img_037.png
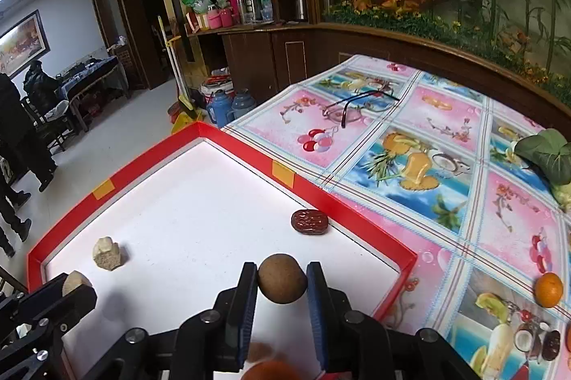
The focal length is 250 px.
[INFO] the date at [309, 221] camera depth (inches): 7.2
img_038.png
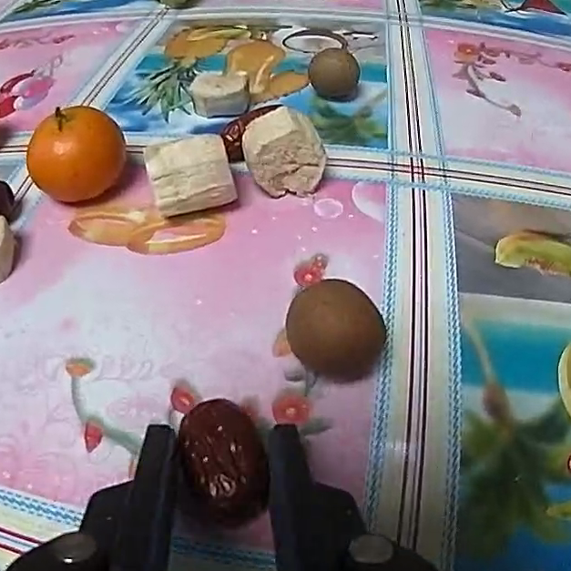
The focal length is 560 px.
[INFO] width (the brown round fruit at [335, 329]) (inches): 1.0
